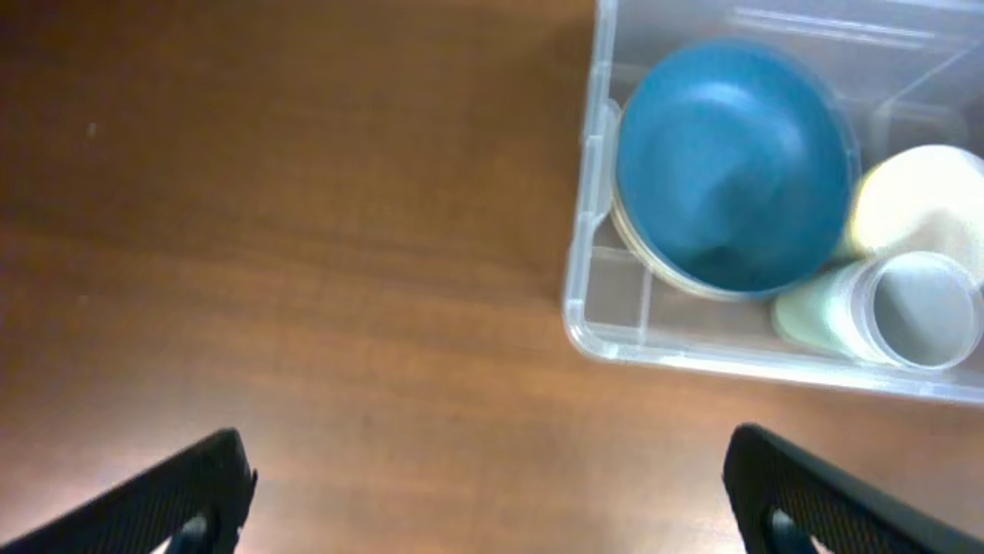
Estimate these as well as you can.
Question: Checking alignment with the blue bowl @ <735, 166>: does the arm go left or right? Return JSON.
Answer: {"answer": "right"}

Question: Which way is the cup @ <889, 310> from the fingertips, left or right, and how far (cm)? Return JSON. Count right as positive.
Answer: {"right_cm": 28}

